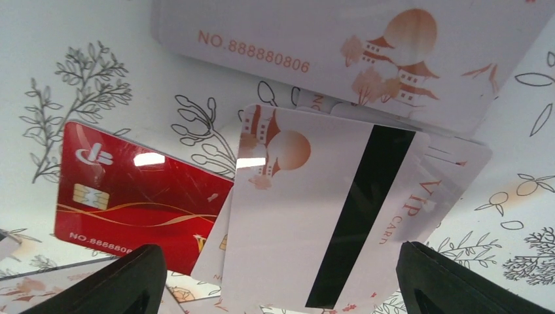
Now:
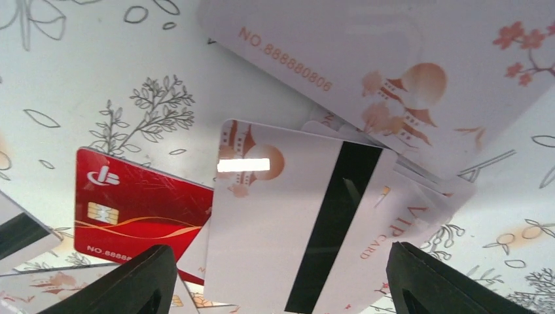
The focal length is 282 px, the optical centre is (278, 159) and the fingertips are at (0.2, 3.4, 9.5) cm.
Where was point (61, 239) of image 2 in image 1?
[20, 242]
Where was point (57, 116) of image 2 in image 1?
out of view
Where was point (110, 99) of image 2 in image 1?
[33, 77]
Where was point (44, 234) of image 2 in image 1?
[0, 238]
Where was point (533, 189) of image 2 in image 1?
[524, 138]
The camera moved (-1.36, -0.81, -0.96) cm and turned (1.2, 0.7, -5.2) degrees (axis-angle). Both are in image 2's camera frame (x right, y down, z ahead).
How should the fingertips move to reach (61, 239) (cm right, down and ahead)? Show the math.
Match in image 1: (20, 242)
Lens distortion: small
Without the rotation = (20, 242) rotated by (-1.2, -0.7, 5.2) degrees = (5, 225)
Shift in x = 5 - 61 = -56 px
Pixels from centre = 5 - 278 = -273 px
Depth = (focal length · move right - pixels from centre · move ahead) / shift = (282 · (-1.36) - (-273) · (-0.96)) / (-56) = (-383.52 - 262.08) / (-56) = -645.6 / (-56) = 11.5 cm
Right of the camera ≈ -9.0 cm
Down from the camera ≈ 3.3 cm
From the fingertips = (right, down, depth) - fingertips = (-9.0, 3.3, 11.5) - (0.2, 3.4, 9.5) = (-9.2, -0.1, 2.0) cm
If I closed now, would that point be between the fingertips? no
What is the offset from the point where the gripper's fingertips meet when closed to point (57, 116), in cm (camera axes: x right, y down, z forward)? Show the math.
Match in image 1: out of view, so can't triangulate
Depth by eye ≈ 8.7 cm
Right of the camera = (x - centre x) · depth / focal length = (57 - 278) · 8.7 / 282 = -6.8 cm
Down from the camera = (y - centre y) · depth / focal length = (116 - 159) · 8.7 / 282 = -1.3 cm
From the fingertips = (right, down, depth) - fingertips = (-6.8, -1.3, 8.7) - (0.2, 3.4, 9.5) = (-7.0, -4.7, -0.8) cm
If I closed now, would that point be between the fingertips? no
